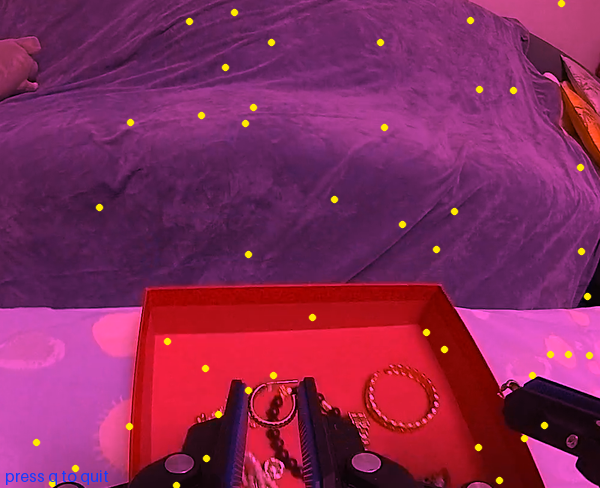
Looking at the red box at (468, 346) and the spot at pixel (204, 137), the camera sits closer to the red box at (468, 346).
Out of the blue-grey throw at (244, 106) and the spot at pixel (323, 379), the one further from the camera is the blue-grey throw at (244, 106).
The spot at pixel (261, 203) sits 69.3 cm from the camera.
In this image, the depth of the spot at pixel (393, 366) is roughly 27.8 cm.
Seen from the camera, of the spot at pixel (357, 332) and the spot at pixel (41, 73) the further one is the spot at pixel (41, 73).
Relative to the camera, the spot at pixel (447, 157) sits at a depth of 78.1 cm.
